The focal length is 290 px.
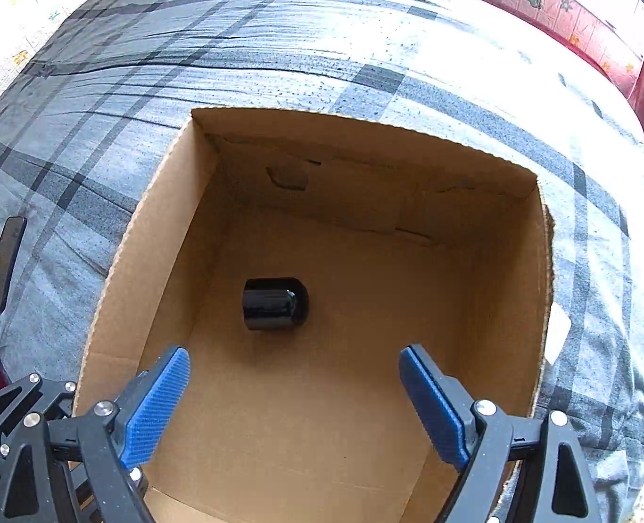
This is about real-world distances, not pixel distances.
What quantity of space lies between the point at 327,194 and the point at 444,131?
0.18 meters

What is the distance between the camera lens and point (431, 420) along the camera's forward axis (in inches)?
3.15

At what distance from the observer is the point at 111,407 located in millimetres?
62

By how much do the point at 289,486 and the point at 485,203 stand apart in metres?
0.25

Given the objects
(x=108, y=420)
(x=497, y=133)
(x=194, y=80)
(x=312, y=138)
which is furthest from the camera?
(x=194, y=80)

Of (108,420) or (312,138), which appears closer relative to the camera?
(108,420)

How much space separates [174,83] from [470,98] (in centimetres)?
42.0

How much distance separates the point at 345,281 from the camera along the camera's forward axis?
0.23m

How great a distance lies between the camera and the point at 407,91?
0.30 meters

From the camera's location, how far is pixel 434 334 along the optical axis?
0.692 ft

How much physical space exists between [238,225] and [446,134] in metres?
0.24

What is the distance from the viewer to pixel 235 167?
19.8 cm

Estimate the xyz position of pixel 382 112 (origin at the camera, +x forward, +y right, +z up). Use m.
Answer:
(0.291, 0.070, 0.166)

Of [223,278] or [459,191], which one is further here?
[223,278]

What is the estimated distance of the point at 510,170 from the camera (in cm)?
13.3

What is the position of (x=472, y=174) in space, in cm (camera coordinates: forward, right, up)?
(14.6, 8.8, 5.0)

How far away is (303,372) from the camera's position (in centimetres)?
20.4

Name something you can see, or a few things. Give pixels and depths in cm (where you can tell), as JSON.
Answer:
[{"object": "open cardboard box", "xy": [542, 280], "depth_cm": 11.2}, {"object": "dark phone", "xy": [6, 264]}]
